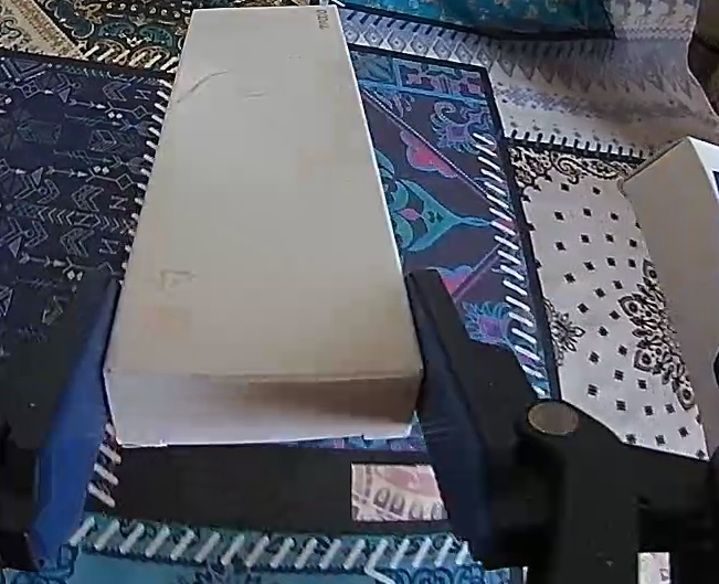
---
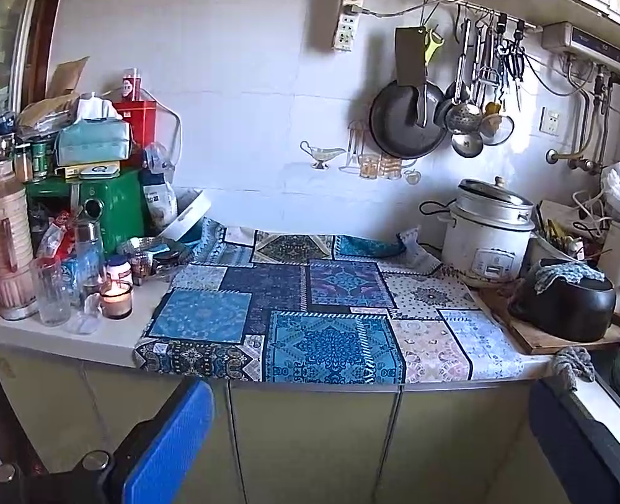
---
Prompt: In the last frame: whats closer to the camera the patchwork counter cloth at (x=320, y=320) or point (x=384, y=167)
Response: patchwork counter cloth at (x=320, y=320)

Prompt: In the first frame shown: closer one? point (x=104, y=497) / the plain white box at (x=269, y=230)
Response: plain white box at (x=269, y=230)

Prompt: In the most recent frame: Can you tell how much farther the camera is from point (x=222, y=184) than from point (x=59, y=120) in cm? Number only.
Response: 28.8

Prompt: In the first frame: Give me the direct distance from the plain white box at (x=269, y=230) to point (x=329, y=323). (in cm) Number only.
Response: 2.6

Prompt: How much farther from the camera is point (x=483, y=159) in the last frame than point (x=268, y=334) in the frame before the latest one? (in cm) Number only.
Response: 96.5

